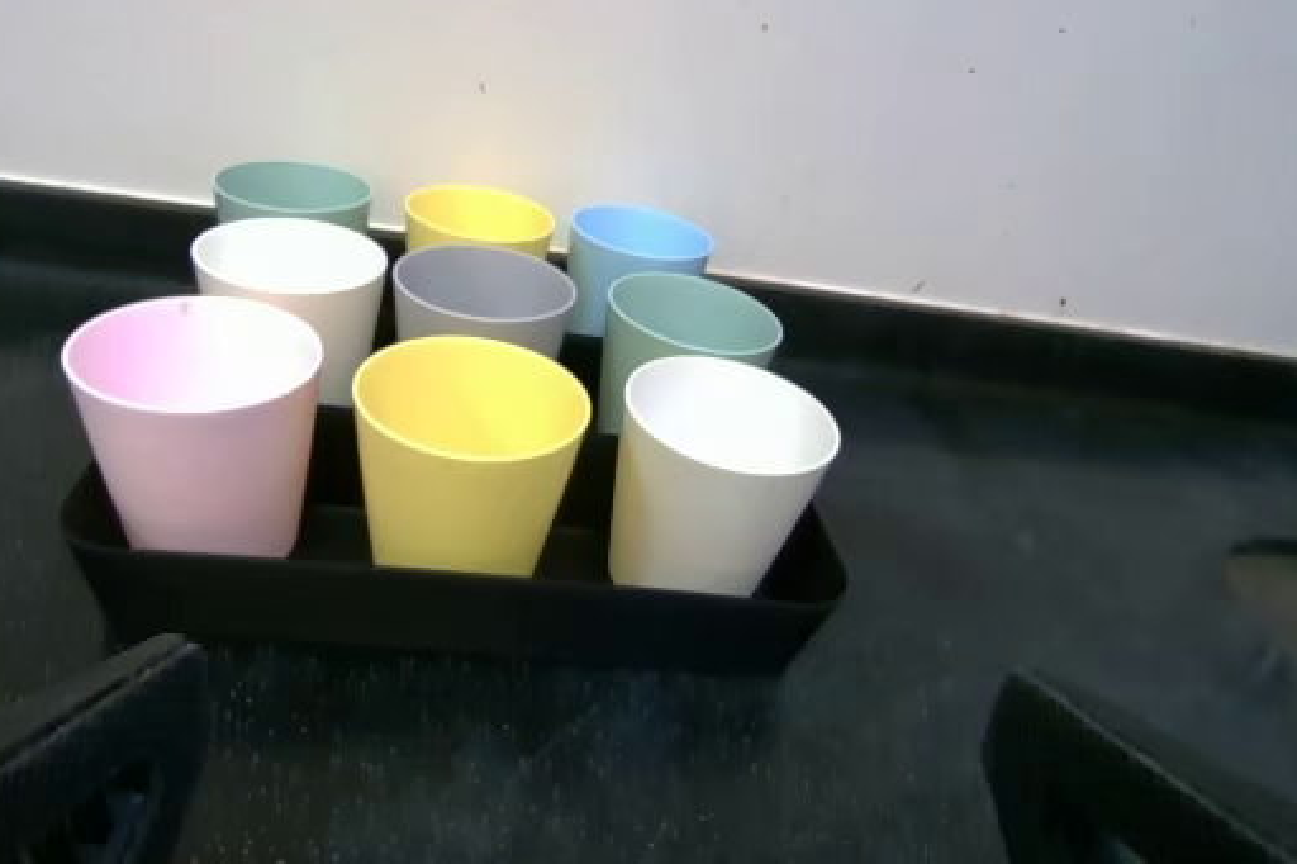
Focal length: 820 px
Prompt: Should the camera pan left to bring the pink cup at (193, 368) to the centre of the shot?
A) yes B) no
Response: A

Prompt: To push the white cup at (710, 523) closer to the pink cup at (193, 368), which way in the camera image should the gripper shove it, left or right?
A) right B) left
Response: B

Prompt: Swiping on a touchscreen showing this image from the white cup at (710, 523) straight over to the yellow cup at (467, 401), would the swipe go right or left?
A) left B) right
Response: A

